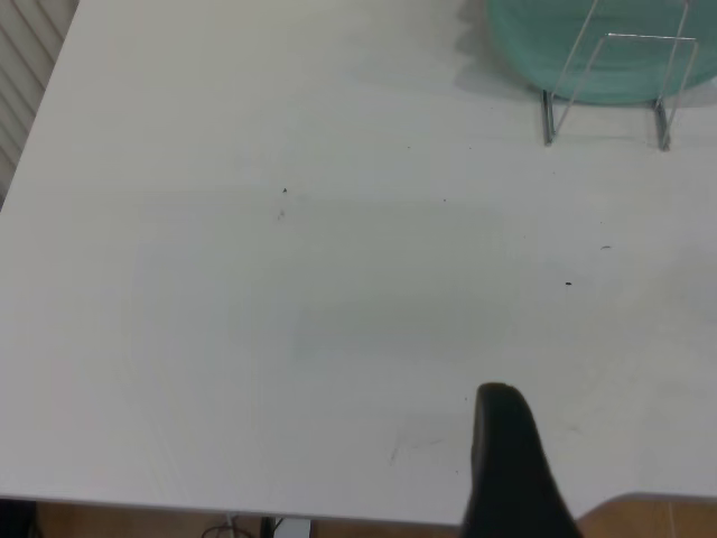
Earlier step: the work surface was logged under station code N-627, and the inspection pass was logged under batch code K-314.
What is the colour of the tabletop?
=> The tabletop is white.
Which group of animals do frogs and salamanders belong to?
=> Frogs and salamanders are amphibians.
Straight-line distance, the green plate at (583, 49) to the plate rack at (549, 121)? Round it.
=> 0.06 meters
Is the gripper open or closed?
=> Cannot be determined; only one dark finger-like part is visible.
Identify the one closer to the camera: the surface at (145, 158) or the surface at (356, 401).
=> The surface at (356, 401)
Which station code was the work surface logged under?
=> The work surface was logged under station code N-627.
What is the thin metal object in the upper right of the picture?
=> It is a wire stand or rack.
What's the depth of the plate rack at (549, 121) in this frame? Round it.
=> 0.53 meters
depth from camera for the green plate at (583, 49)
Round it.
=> 0.50 meters
